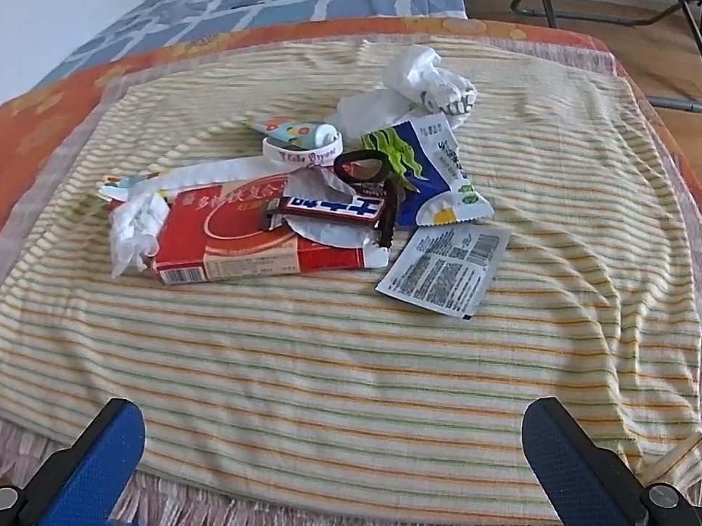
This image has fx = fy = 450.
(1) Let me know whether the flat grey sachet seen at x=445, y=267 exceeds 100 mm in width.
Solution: No
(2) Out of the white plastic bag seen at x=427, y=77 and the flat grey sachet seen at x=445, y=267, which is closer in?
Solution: Looks like the flat grey sachet.
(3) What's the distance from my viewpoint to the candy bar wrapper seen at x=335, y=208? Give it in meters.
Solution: Depth: 0.263 m.
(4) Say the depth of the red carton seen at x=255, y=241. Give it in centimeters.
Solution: Maybe 27.2 cm.
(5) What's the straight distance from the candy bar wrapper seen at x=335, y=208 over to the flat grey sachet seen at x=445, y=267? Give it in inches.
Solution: Just about 2.9 in.
